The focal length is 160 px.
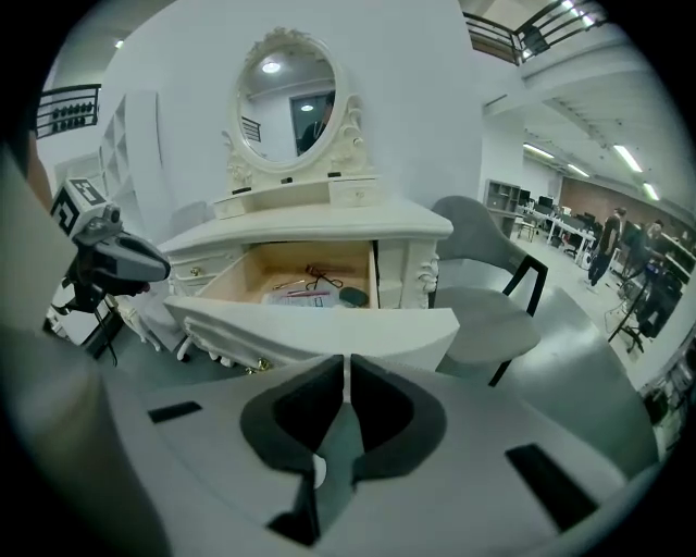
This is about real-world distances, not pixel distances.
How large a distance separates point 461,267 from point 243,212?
1020 millimetres

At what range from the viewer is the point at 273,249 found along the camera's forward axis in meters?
0.420

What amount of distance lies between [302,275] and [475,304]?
24.46 inches

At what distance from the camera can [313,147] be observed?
0.543 meters

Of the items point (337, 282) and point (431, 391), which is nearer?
point (431, 391)

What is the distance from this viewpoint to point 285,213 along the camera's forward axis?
1.586 feet

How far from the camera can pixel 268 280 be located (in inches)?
16.10

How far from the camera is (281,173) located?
59.8 cm

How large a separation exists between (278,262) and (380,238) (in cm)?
29.2

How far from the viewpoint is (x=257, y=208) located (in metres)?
0.660

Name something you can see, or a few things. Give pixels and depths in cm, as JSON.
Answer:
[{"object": "grey chair", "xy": [479, 300], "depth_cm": 53.5}]

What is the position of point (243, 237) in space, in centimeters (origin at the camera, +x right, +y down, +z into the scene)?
(-24.6, -9.0, 34.3)

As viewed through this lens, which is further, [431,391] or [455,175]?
[455,175]

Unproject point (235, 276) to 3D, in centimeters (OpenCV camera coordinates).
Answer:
(-25.3, 0.2, 32.9)

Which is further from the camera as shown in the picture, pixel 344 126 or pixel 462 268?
pixel 462 268

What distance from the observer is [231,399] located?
45mm

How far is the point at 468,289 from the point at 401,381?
2.354 ft

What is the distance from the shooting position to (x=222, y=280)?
0.962 feet
